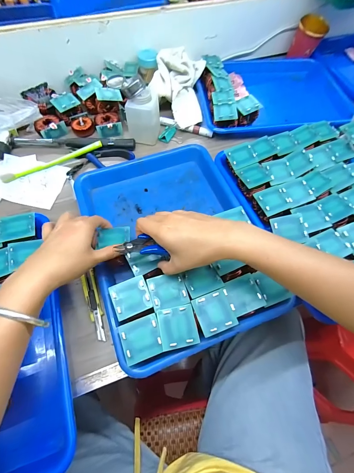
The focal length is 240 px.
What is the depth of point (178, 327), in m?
0.282
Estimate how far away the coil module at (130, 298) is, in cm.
29.9
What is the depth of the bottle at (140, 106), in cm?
44.3
